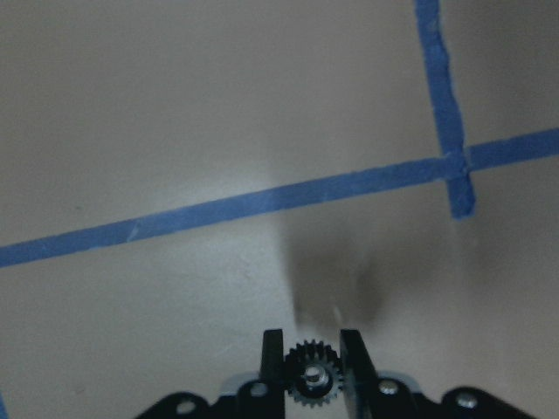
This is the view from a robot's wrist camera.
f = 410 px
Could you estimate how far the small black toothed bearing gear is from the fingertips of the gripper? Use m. Roughly 0.019 m.
